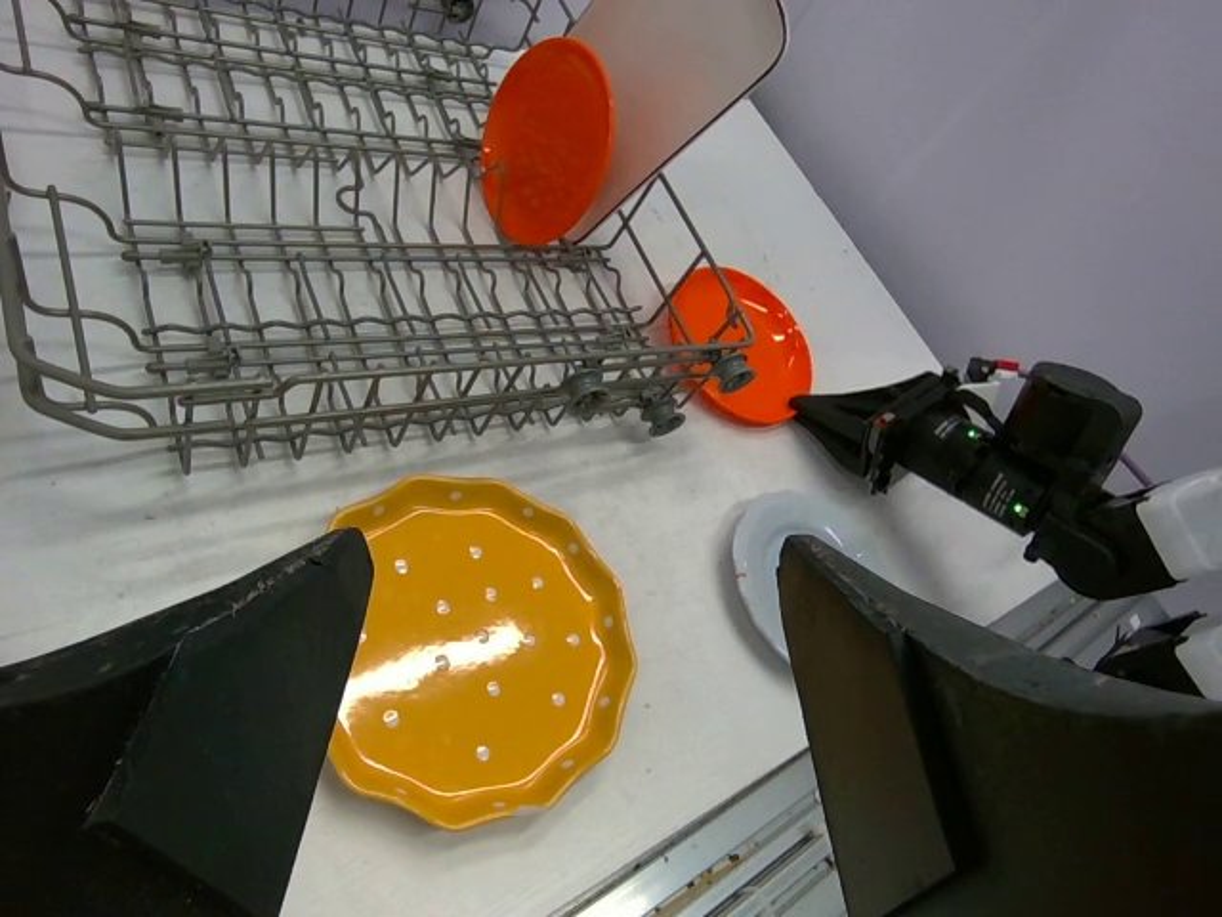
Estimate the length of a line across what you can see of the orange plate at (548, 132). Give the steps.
Physical span ≈ 14.3 cm
Opposite edges: (547, 41), (547, 241)
Span in the image = 241 − 41 = 200 px
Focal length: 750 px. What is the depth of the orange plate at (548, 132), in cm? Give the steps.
Distance = focal length × physical span / span in the image = 750 × 14.3 / 200 = 53.6 cm
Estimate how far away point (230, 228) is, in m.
0.490
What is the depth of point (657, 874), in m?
0.411
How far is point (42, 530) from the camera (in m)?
0.363
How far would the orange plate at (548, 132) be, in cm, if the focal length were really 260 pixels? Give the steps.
Distance = focal length × physical span / span in the image = 260 × 14.3 / 200 = 18.6 cm
